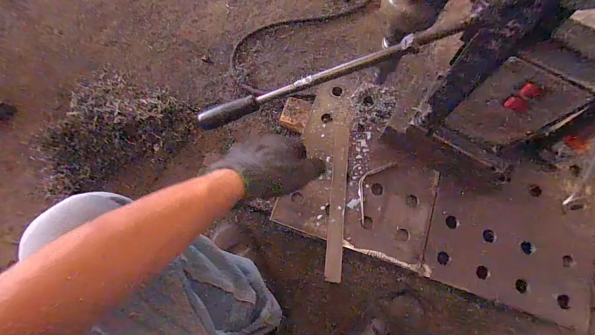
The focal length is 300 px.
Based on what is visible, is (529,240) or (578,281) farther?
(529,240)

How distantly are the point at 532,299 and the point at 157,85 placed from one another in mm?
897

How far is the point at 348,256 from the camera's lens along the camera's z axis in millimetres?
586

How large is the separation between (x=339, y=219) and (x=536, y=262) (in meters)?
0.334

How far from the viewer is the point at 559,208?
1.564 feet

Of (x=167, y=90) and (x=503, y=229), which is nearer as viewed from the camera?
(x=503, y=229)

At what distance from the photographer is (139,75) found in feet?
2.583

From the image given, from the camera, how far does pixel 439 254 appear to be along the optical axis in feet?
1.889

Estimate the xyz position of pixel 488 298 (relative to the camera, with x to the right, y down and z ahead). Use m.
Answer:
(0.334, 0.230, 0.524)

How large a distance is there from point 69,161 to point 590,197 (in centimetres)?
97.7

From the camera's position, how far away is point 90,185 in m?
0.699

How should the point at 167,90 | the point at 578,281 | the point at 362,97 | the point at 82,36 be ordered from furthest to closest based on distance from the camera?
the point at 82,36, the point at 167,90, the point at 362,97, the point at 578,281

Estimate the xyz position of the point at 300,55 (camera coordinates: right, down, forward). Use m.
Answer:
(0.008, -0.312, 0.834)

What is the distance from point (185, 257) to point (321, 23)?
745 mm

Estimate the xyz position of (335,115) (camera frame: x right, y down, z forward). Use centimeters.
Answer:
(8.6, -11.6, 67.4)

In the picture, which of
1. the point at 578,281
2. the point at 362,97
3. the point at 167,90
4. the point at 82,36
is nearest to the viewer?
the point at 578,281

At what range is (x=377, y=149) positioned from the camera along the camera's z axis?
64.2cm

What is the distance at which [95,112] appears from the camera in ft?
2.230

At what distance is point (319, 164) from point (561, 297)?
45.3cm

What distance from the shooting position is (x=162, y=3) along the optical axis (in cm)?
86.8

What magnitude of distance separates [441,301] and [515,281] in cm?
12.6

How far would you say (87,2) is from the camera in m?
0.857

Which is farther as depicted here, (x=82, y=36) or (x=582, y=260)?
(x=82, y=36)
